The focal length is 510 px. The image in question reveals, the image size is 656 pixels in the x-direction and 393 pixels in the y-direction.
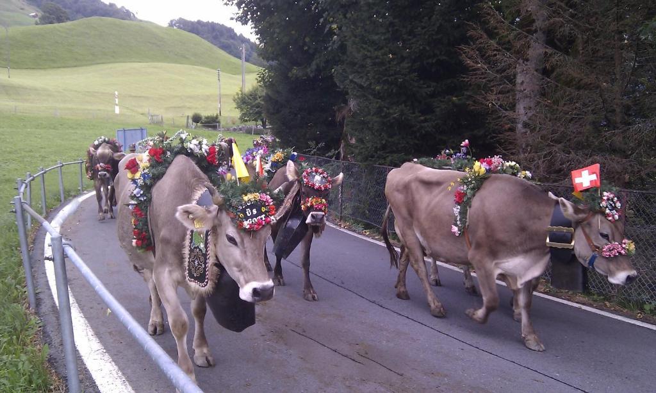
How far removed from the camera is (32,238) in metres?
9.84

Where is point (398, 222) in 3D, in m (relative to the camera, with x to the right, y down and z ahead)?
(1.02, 0.37, 7.39)

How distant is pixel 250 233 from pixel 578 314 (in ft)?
15.5

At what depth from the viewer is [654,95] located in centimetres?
751

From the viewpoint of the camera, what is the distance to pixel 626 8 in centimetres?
757

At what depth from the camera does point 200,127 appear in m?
50.6

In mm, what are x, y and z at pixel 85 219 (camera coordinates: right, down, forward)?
(-5844, 556, 12336)

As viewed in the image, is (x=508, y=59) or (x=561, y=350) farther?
(x=508, y=59)

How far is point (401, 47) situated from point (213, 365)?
8409mm

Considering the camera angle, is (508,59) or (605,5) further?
(508,59)

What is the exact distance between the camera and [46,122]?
135 feet

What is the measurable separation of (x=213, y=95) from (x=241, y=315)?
75.5m

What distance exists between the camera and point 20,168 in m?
21.8

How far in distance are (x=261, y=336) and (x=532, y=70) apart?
6.66 meters

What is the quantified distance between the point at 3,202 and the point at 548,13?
45.4 ft

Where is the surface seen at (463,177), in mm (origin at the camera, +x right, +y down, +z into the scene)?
(1676, -238, 6332)

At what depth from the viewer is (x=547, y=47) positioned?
8812 mm

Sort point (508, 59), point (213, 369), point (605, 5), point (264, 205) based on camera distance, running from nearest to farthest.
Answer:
point (264, 205)
point (213, 369)
point (605, 5)
point (508, 59)

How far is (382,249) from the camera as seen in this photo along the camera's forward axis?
402 inches

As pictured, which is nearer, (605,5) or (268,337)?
(268,337)

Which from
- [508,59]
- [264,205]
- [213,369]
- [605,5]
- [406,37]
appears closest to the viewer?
[264,205]

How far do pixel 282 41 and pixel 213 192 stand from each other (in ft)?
45.0

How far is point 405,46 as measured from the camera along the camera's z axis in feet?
37.0
